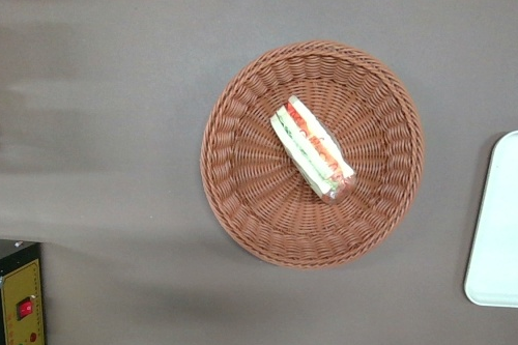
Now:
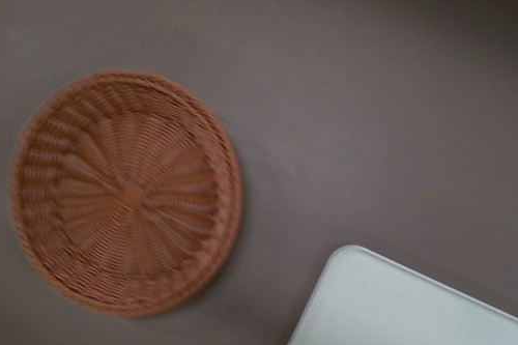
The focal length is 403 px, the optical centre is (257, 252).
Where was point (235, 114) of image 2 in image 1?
[374, 51]
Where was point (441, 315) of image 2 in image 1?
out of view
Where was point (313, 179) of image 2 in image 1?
[460, 86]
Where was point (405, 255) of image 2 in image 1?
out of view
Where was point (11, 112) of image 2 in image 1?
[163, 126]
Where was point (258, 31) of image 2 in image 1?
out of view
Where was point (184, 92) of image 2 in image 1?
[345, 47]
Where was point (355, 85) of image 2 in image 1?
out of view
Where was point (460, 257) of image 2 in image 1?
out of view
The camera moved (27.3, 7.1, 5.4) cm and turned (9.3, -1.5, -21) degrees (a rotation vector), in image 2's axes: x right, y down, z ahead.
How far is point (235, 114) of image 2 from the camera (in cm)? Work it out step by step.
In image 1: (374, 51)
Lens distortion: small
Without the rotation = (374, 51) rotated by (-9.3, 1.5, 21) degrees = (429, 178)
Shift in x = 429 - 235 = 194 px
Pixels from centre = 429 - 257 = 172 px
Depth = (focal length * move right - pixels from centre * move ahead) / shift = (403 * 27.3 - 172 * 5.4) / 194 = (11001.9 - 928.8) / 194 = 10073.1 / 194 = 51.9 cm
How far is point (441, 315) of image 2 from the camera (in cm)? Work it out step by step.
In image 1: out of view, so can't triangulate
Depth by eye ≈ 50.7 cm
